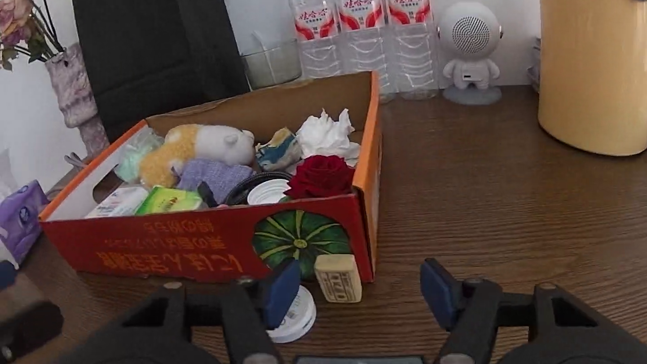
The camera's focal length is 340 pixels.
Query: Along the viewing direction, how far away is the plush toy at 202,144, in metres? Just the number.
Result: 0.337
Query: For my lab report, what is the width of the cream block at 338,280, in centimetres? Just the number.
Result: 2.5
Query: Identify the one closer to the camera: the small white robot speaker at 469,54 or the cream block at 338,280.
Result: cream block
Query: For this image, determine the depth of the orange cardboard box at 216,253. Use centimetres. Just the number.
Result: 19.7
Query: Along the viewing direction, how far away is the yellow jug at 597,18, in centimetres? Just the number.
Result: 20.8
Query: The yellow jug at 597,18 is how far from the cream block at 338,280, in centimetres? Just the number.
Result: 29.4
